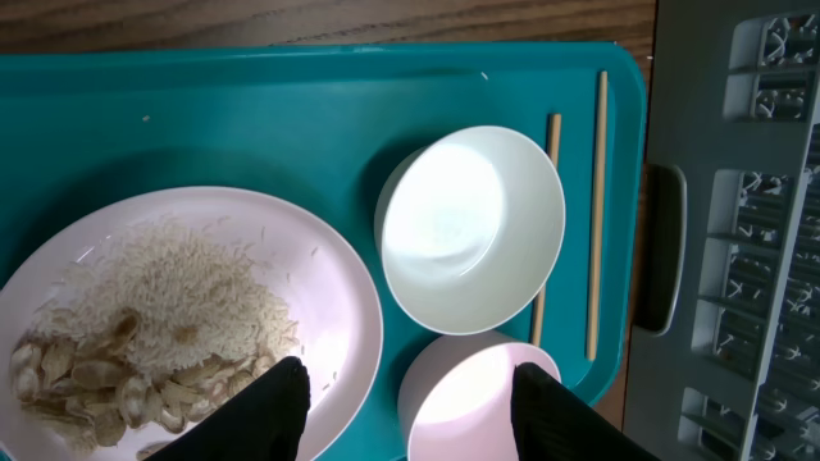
quick check: the teal tray at (291, 123) left or right of the tool tip Left
how far do the fingers have to go forward to get to the teal tray at (291, 123) 15.4 centimetres
